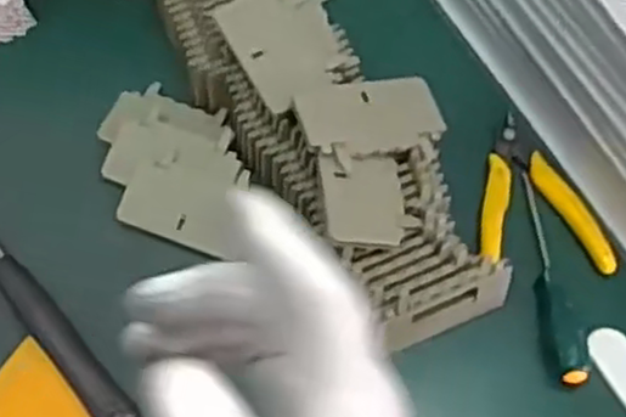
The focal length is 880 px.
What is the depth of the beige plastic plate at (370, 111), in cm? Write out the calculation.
Edges: (298, 123), (440, 113)
Physical size ≈ 8.3 cm
Size in the image = sqrt((440 - 298)^2 + (123 - 113)^2) = 142 px
Depth = focal length * physical size / size in the image = 880 * 8.3 / 142 = 51.4 cm
